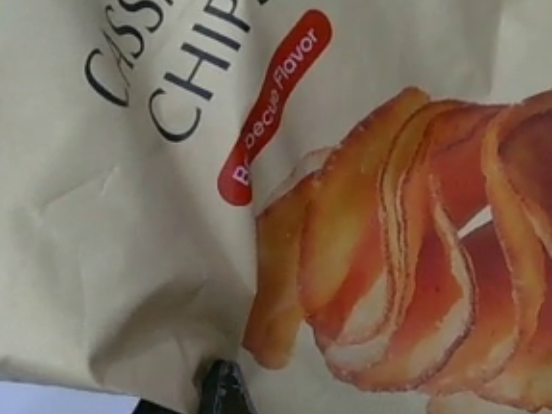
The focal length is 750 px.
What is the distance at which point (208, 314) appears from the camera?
133 millimetres

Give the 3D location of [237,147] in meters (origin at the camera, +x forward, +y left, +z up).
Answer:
(0.150, 0.008, 0.012)

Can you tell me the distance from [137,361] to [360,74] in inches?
3.49

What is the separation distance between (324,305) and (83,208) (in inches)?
2.22

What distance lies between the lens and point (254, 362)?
5.81 inches

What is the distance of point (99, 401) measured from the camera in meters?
0.507

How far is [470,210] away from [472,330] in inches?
1.06

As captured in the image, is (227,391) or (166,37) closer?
(227,391)

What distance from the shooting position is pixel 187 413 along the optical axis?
109 millimetres

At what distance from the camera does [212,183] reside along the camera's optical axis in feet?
0.468

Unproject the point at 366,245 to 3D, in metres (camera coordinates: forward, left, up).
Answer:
(0.160, -0.019, -0.008)

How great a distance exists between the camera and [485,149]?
171 millimetres

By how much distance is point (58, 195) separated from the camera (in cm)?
12.2

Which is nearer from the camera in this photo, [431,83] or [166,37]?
[166,37]

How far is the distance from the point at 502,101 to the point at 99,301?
110 mm

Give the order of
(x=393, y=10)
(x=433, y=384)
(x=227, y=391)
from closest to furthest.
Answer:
(x=227, y=391)
(x=433, y=384)
(x=393, y=10)

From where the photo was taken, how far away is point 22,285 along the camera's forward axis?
11.6 centimetres
